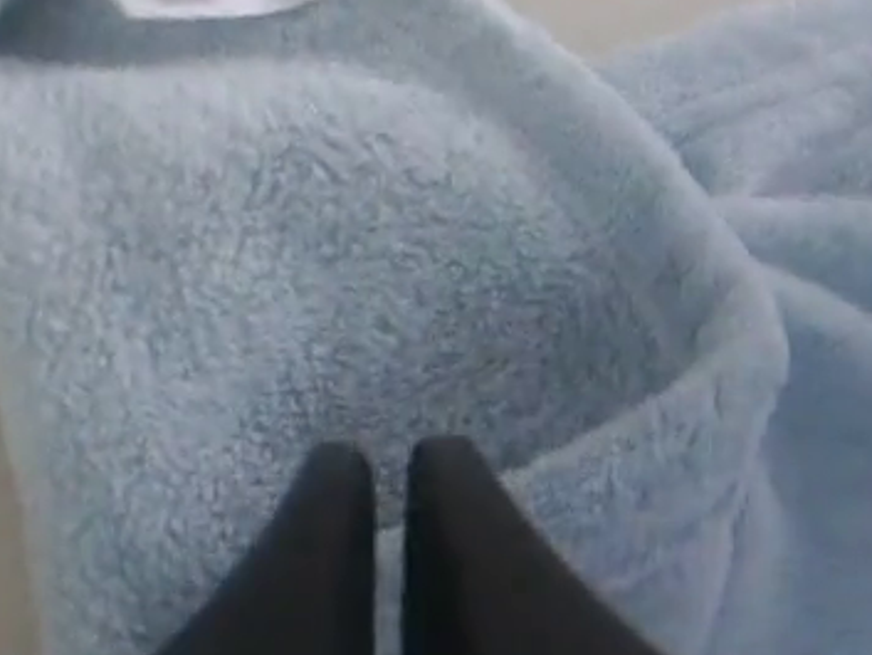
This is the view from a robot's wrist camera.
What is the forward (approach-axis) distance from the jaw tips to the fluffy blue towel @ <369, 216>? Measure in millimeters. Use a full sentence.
Depth-wise, along the approach, the fluffy blue towel @ <369, 216> lies in front of the fingers by 94 millimeters.
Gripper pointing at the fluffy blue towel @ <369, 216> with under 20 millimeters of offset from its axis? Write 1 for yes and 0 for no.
1
